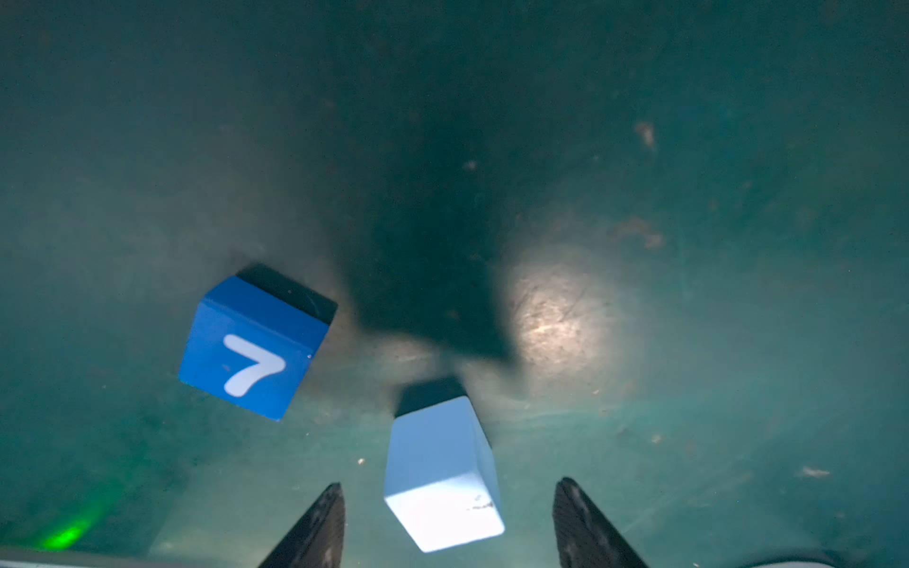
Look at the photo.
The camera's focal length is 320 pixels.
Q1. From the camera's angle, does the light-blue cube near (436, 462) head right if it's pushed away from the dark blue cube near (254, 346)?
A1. yes

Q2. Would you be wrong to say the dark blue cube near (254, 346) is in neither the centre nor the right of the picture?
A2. no

